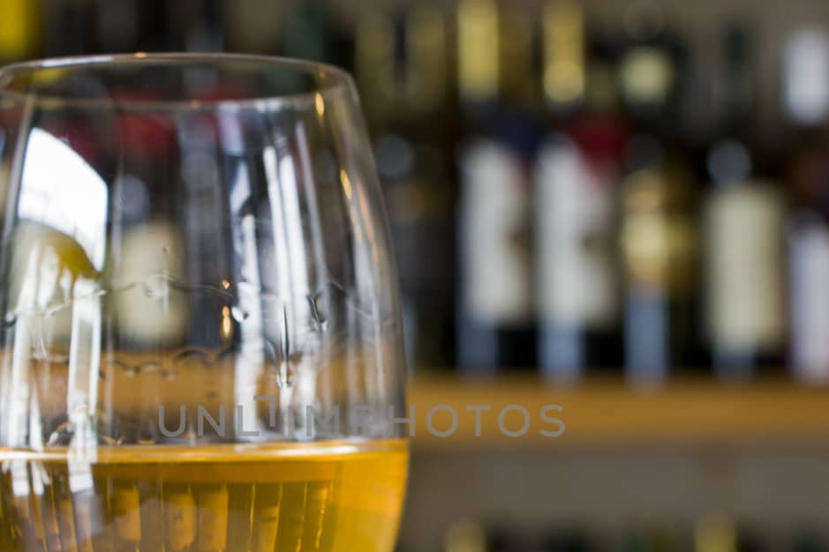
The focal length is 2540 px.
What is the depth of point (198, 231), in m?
0.930
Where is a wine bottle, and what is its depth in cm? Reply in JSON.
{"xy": [575, 211], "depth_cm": 200.4}
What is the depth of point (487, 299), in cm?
198.7
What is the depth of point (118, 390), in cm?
92.7
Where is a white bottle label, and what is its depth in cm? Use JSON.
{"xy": [576, 237], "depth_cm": 200.4}
